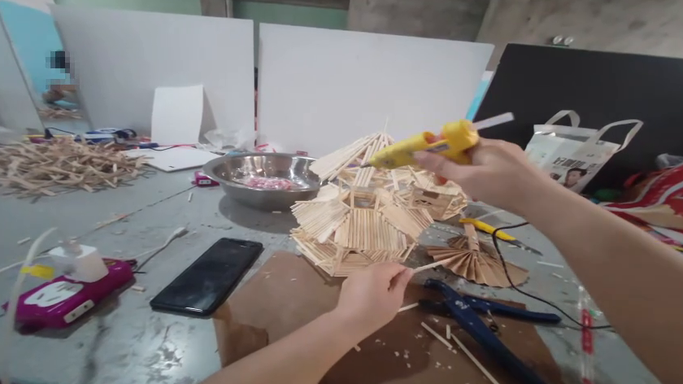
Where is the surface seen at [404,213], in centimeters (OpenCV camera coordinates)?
(10.1, 4.6, 41.4)

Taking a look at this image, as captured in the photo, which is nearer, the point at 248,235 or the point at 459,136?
the point at 459,136

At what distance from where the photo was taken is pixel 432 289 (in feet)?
1.257

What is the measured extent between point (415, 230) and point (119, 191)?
67.3cm

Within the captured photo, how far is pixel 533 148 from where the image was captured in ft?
2.935

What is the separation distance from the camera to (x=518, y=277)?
1.449 ft

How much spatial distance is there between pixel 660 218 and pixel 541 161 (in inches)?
13.68

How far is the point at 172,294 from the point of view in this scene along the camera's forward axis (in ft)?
1.083

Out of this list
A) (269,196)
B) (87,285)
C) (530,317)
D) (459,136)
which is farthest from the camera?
(269,196)

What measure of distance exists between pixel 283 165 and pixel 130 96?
2.969 feet

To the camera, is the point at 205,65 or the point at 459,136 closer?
the point at 459,136

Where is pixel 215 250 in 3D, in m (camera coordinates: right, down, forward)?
(-0.206, 0.128, 0.422)

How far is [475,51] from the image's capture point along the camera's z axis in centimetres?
84.8

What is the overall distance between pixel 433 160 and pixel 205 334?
346 mm

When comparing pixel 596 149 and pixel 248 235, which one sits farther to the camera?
pixel 596 149

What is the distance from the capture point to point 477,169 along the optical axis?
0.626 feet

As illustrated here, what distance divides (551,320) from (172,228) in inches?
25.03

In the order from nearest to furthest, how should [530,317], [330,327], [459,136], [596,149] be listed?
[459,136] → [330,327] → [530,317] → [596,149]

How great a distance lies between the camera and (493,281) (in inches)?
16.79

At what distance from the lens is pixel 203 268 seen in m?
0.378

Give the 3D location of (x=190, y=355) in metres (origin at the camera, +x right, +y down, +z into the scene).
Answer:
(-0.156, 0.225, 0.264)

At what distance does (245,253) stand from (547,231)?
39.7 centimetres

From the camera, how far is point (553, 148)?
826mm
